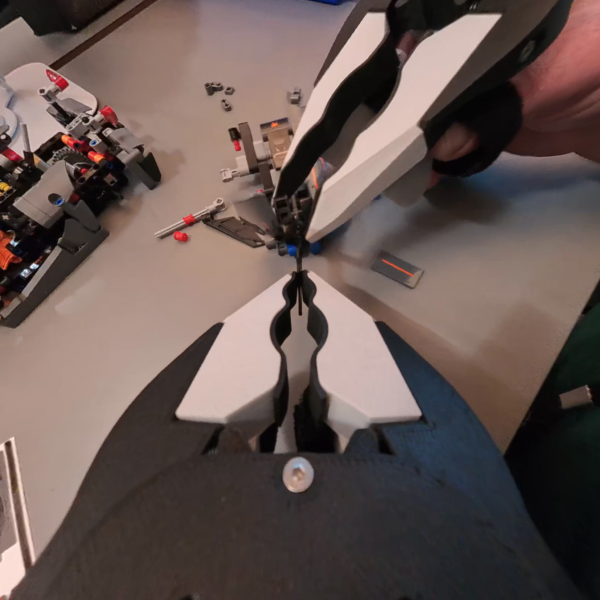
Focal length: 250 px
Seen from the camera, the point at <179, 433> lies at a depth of 60 millimeters.
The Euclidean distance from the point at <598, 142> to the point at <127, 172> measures 351 millimeters.
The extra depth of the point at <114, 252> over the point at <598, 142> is 67 millimeters.
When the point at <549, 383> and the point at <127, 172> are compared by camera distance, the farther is the point at <127, 172>.
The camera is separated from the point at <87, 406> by 170 millimeters.
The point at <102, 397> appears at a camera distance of 171 millimeters.
